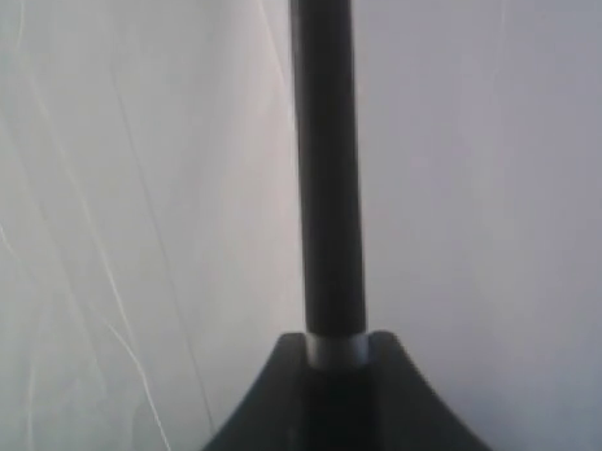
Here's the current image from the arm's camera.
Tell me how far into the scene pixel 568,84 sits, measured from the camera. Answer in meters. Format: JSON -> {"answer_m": 0.472}
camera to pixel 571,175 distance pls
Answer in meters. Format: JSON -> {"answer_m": 0.489}
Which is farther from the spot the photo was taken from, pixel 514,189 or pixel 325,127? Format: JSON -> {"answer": "pixel 514,189"}
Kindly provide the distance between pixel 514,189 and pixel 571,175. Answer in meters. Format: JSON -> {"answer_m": 0.043}
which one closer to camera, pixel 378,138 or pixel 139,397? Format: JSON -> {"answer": "pixel 378,138"}
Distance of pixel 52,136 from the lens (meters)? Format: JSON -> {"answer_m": 0.591}
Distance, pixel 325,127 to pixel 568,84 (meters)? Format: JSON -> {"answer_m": 0.437}
